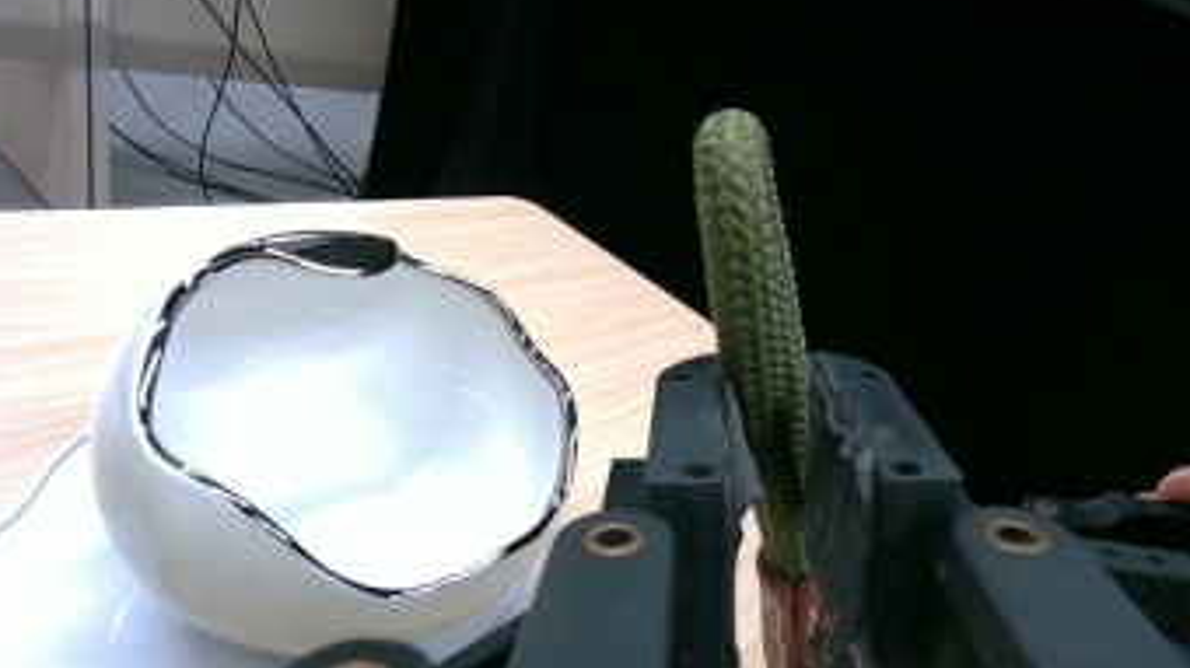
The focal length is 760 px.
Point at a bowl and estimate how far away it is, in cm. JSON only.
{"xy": [334, 431], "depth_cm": 27.5}
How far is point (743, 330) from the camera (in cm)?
10.6
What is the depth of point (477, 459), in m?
0.286
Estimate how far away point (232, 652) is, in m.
0.224
